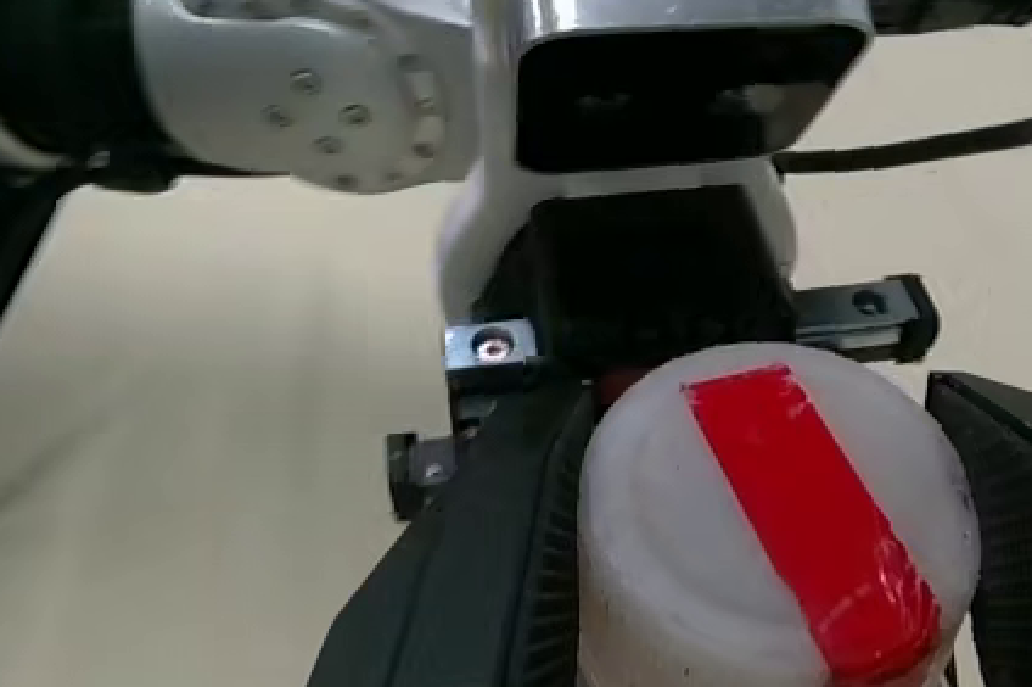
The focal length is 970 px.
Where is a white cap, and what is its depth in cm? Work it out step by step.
Pixel: (780, 542)
Endpoints: (582, 566), (977, 566)
Size in pixels = 977 - 582 = 395 px
Actual size: about 3.4 cm
Distance = focal length * actual size / size in pixels = 970 * 3.4 / 395 = 8.3 cm
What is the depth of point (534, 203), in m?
0.146
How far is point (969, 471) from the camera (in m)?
0.091
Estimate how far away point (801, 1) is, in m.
0.102
